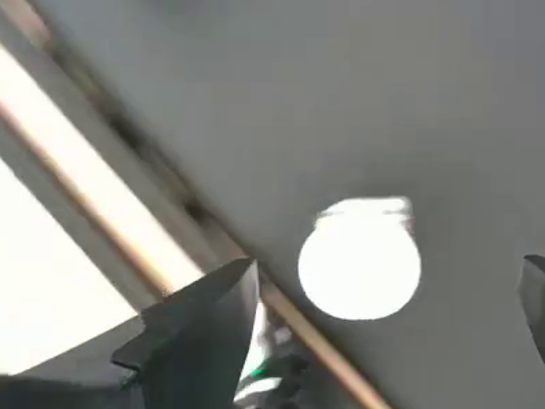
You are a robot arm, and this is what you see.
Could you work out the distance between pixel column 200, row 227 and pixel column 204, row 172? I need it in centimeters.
3.8 centimeters
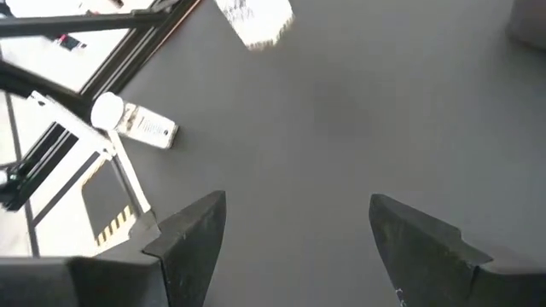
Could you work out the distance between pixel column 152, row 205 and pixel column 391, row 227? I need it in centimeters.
39.6 centimeters
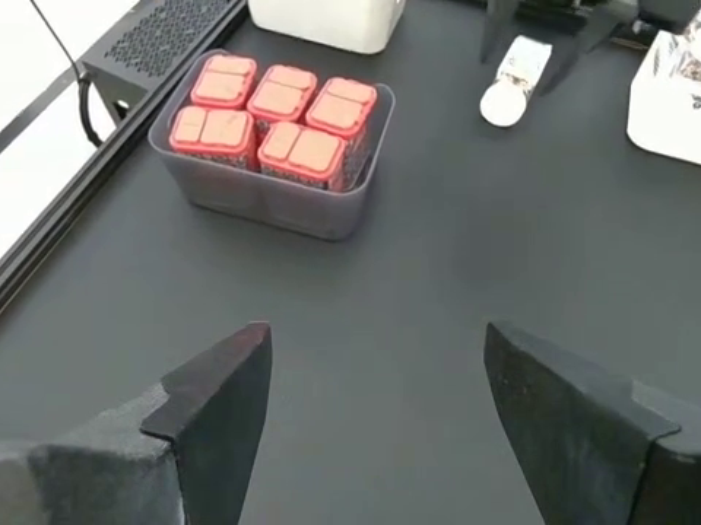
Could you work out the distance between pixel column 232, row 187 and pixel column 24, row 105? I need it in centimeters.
177.0 centimeters
